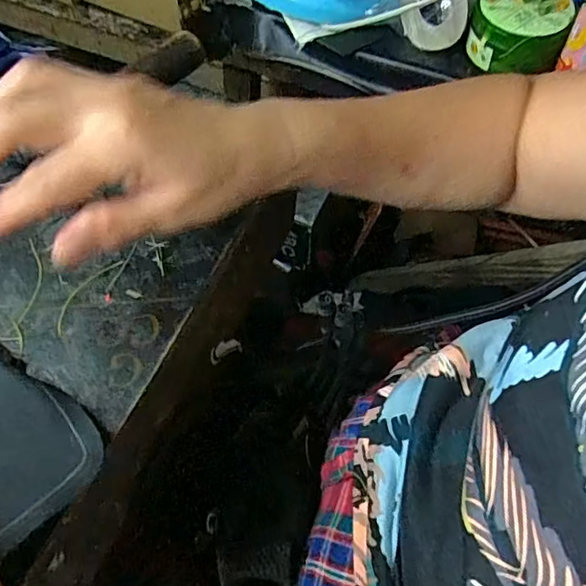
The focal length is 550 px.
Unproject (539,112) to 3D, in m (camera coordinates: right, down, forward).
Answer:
(0.149, -0.108, 0.333)

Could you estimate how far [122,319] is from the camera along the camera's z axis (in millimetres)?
303

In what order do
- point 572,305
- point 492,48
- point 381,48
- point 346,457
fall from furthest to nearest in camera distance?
point 381,48, point 492,48, point 346,457, point 572,305

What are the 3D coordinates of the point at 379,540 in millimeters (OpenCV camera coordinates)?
(44, 126, 278)

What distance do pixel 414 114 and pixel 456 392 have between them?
0.540 ft

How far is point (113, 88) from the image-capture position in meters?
0.259

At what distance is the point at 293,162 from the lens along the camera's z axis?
11.15 inches

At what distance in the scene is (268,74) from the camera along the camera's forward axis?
72.1 cm

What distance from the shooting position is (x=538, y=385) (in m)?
0.231

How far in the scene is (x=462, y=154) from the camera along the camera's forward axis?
0.335 meters

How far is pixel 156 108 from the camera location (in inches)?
10.19

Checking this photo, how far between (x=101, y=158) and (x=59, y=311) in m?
0.105

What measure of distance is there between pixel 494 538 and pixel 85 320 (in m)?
0.226

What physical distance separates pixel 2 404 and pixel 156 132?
5.60 inches

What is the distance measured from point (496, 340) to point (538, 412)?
105 mm

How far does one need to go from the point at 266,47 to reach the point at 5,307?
481mm

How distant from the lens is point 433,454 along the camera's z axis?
28.4 centimetres

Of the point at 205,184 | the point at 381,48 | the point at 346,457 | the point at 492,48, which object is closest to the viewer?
the point at 205,184

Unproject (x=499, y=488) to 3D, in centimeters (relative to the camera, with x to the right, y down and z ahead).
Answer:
(8.8, 8.3, 23.2)

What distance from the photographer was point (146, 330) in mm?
300

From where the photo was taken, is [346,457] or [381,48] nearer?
[346,457]

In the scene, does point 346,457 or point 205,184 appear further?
point 346,457

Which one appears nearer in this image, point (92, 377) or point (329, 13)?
point (92, 377)
